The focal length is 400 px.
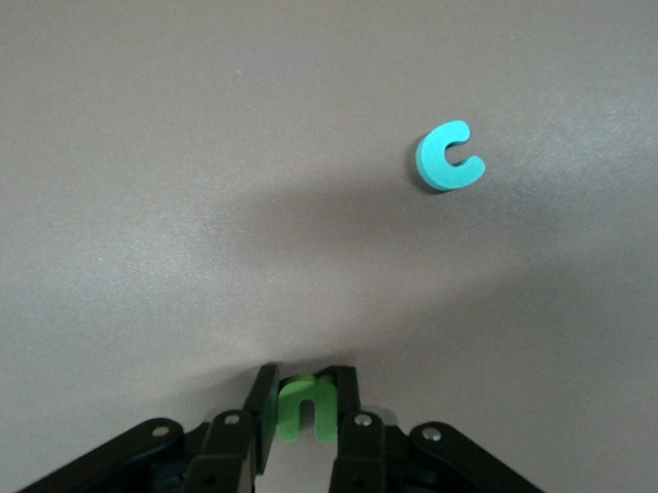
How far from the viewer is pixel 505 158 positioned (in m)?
0.155

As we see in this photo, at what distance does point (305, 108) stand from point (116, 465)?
12.8cm

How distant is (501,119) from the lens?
0.155 m

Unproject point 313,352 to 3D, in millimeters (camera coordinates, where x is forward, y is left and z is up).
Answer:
(157, 8, -40)

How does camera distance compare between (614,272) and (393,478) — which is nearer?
(393,478)

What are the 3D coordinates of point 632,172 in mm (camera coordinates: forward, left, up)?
(157, -120, 31)

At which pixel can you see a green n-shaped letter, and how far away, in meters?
(326, 409), 0.146 meters

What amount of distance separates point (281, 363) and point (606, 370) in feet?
0.432

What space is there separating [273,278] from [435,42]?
11.1 centimetres

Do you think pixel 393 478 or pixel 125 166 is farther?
pixel 125 166

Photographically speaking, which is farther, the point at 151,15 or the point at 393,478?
the point at 151,15

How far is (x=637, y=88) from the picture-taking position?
0.156 metres

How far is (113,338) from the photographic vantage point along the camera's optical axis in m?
0.154

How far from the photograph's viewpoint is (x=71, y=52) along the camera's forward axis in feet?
0.487

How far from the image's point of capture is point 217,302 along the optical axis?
0.155 m

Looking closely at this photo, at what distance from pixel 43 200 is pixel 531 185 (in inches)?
7.43

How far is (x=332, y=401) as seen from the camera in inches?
5.77

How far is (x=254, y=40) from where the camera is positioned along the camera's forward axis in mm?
150
